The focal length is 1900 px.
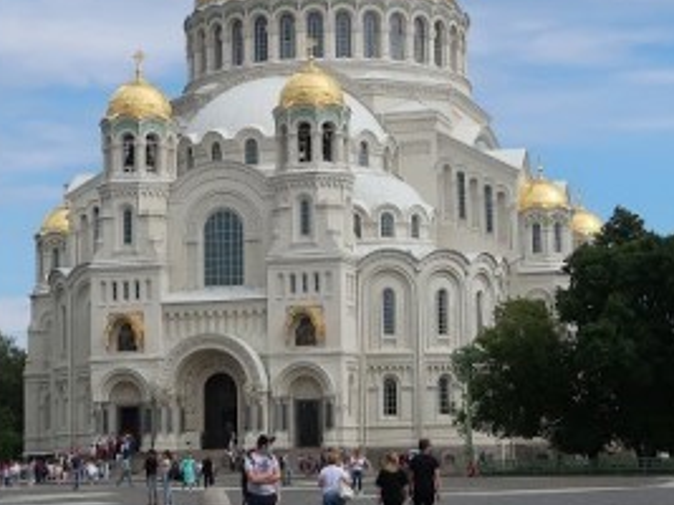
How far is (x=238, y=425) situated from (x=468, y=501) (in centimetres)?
3579

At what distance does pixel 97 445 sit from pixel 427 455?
159ft

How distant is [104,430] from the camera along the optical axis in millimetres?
75739

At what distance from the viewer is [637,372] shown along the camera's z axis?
192ft

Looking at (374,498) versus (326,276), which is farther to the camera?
(326,276)

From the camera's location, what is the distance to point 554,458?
66.6 m

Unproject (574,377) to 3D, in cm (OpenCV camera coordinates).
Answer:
(771, 406, 6188)

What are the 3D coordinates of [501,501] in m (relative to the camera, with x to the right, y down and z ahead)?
(3.40, 5.14, 39.52)

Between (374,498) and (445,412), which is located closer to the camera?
(374,498)

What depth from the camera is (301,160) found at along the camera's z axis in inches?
3019

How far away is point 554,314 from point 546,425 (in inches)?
341

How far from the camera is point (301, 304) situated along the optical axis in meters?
74.6

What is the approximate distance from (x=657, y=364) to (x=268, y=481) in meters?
39.4

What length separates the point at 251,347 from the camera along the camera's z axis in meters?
74.7

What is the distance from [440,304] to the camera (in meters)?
77.0

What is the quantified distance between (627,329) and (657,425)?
3.72 meters

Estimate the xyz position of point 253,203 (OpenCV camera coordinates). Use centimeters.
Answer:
(-336, -199, 7706)

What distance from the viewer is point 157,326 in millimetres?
75845

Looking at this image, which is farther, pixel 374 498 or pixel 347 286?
pixel 347 286

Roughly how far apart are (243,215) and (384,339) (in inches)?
300

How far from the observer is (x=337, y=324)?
74.1 meters
